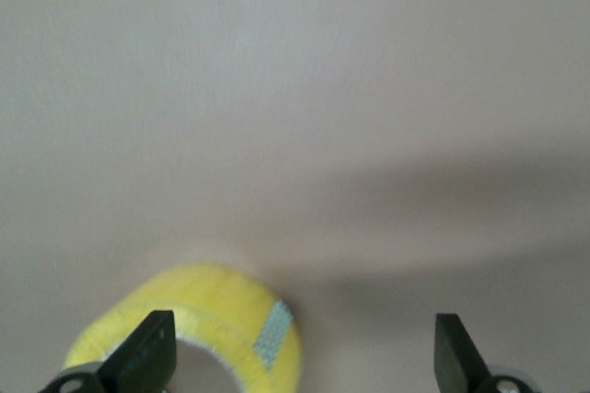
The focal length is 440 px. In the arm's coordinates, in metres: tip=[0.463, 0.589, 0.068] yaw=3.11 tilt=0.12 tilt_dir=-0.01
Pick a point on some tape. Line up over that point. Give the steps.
Tape: at (228, 314)
Going straight down, the gripper lands at: (335, 255)
Error right in the picture: about -0.046 m
Error up in the picture: about -0.016 m
Picture right, in the arm's axes = (cos(yaw), sin(yaw)) = (cos(3.11), sin(3.11)) = (-1.000, 0.032)
Picture up, in the arm's axes = (-sin(yaw), cos(yaw)) = (-0.032, -1.000)
Move = error right * picture right + error up * picture up = -0.046 * (-1.000, 0.032) + (-0.016) * (-0.032, -1.000) = (0.047, 0.015) m
New position = tip + move = (0.463, 0.589) + (0.047, 0.015) = (0.510, 0.604) m
Distance to move = sqrt(0.047^2 + 0.015^2) = 0.049 m
Already lined up (within 0.02 m)? 0.049 >= 0.02, so no
